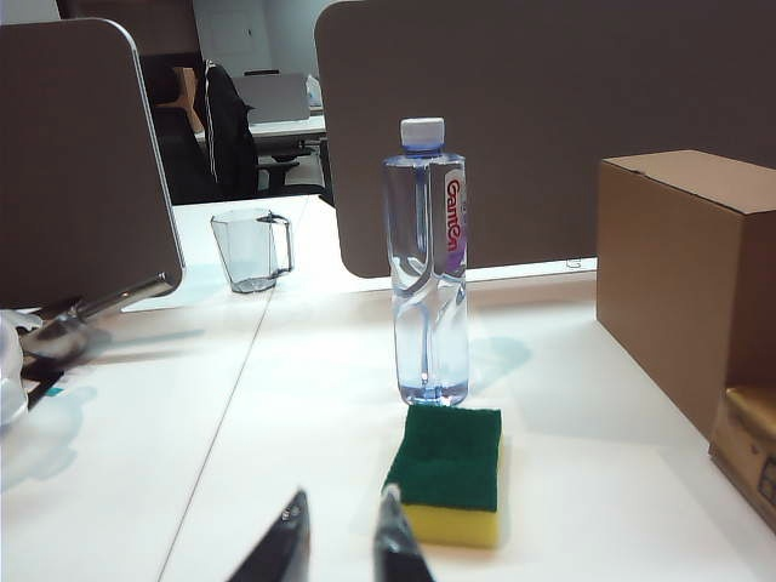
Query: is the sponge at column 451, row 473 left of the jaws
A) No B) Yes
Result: A
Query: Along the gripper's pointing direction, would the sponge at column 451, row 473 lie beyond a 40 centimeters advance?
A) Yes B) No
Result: B
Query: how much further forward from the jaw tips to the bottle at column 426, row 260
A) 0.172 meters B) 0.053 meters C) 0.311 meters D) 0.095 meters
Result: C
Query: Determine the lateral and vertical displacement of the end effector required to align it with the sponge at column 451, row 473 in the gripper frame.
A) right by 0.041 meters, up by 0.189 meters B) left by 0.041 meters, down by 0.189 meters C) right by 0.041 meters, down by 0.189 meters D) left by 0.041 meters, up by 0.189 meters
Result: C
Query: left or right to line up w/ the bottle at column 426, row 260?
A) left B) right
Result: B
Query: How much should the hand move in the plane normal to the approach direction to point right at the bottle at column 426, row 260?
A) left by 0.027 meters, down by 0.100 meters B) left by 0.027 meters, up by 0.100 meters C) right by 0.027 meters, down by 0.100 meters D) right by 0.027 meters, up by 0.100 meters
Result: C
